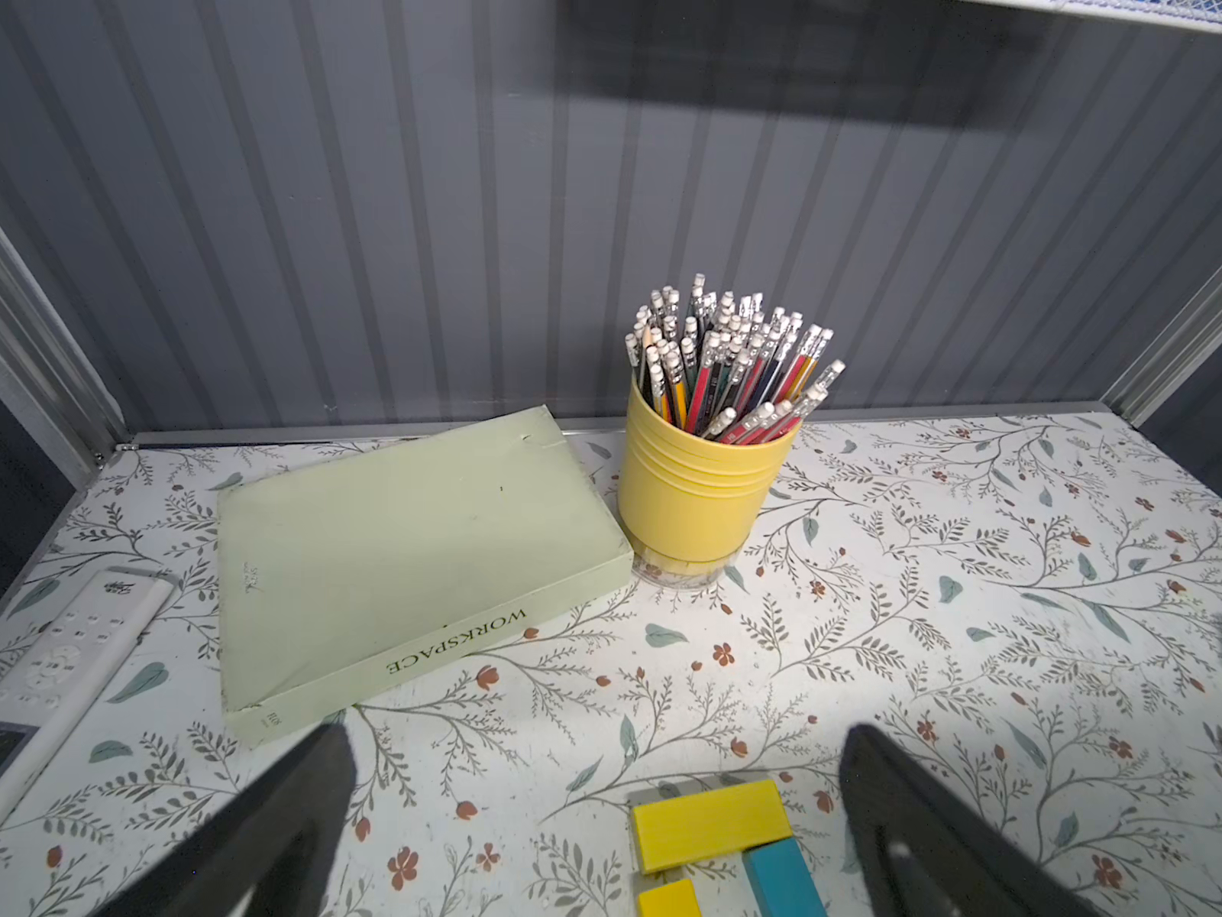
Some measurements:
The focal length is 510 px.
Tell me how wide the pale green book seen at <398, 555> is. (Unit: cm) Approximately 17.6 centimetres
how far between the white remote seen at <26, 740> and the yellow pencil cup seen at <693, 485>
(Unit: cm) Approximately 41.2 centimetres
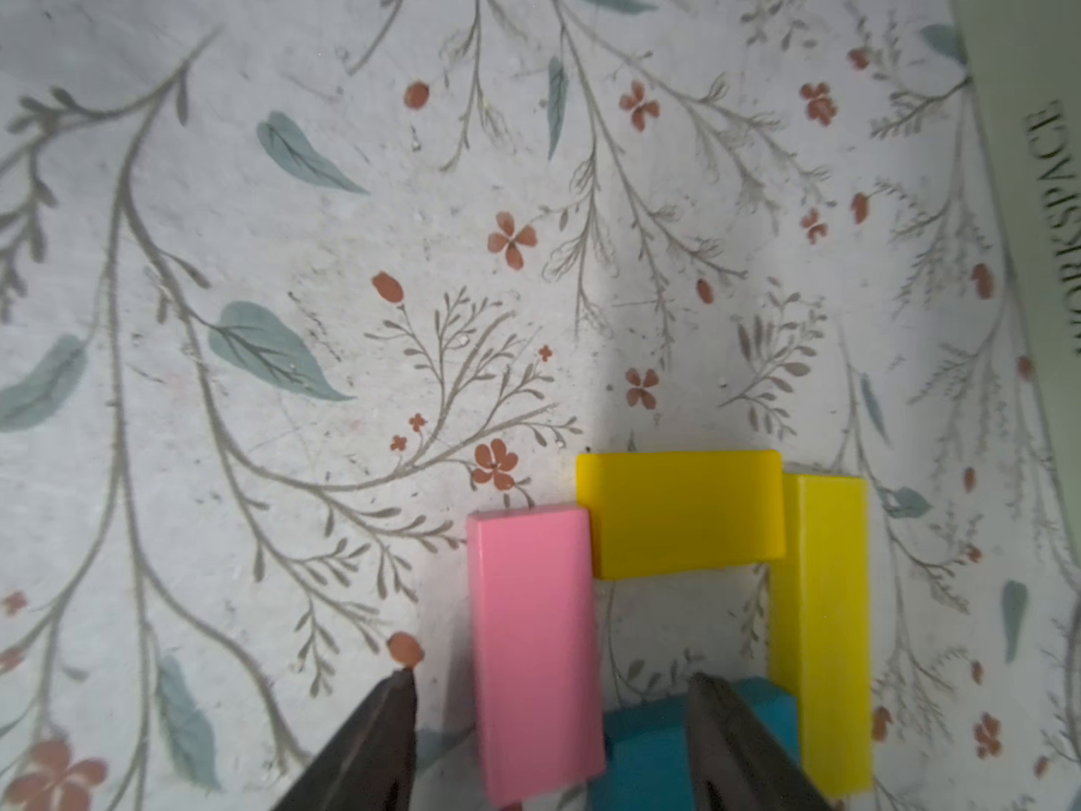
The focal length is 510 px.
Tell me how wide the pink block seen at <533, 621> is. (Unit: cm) Approximately 3.0 centimetres
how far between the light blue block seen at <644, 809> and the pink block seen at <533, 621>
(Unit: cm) Approximately 5.5 centimetres
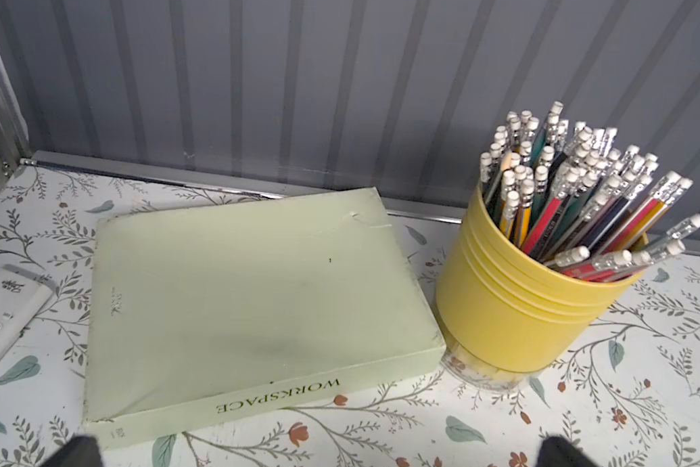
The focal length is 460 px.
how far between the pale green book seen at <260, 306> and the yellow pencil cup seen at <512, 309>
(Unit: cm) Approximately 19.0 centimetres
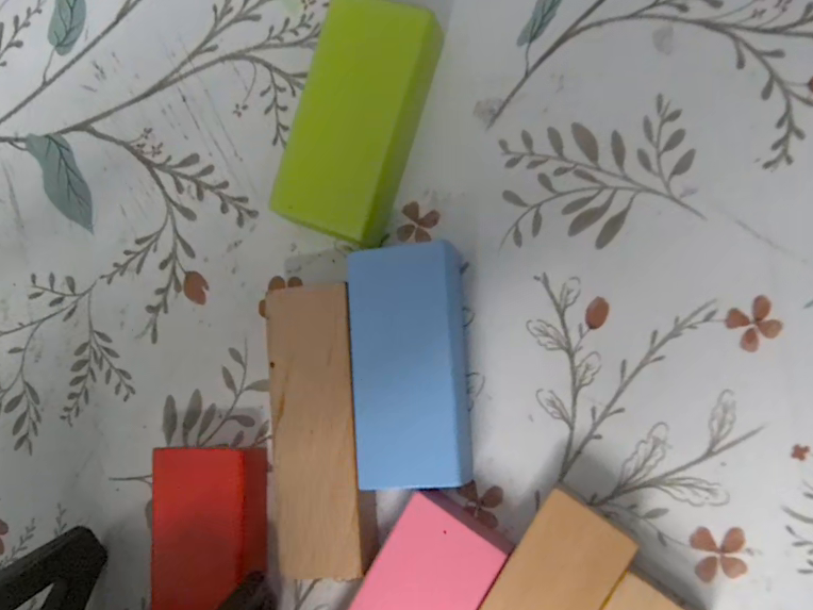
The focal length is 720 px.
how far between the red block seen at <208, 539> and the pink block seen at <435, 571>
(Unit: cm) Approximately 6.6 centimetres
